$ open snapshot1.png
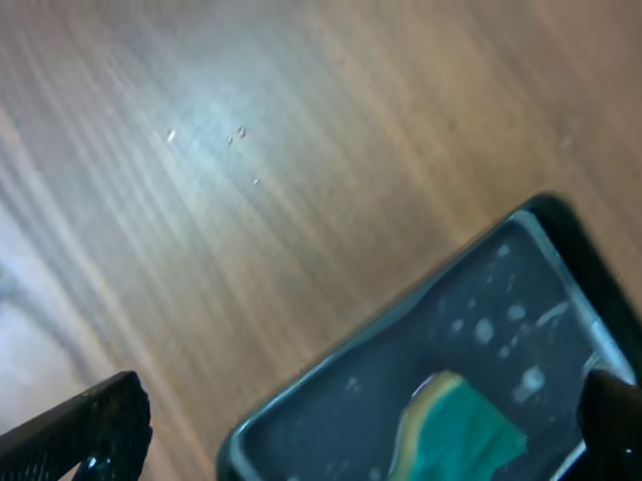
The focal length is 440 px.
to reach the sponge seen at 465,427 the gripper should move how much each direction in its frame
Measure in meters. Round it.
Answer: right by 0.06 metres, down by 0.14 metres and forward by 0.12 metres
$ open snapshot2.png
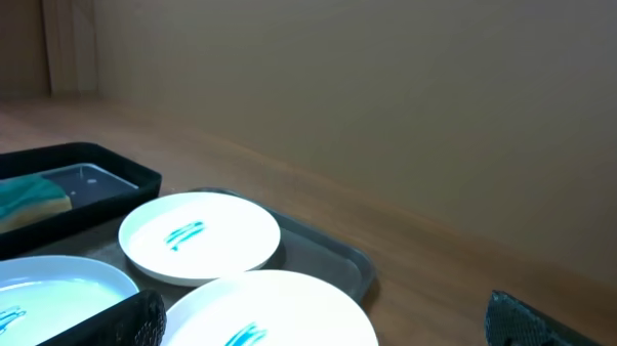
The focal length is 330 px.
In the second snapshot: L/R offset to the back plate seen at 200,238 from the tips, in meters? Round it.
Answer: left by 0.16 metres
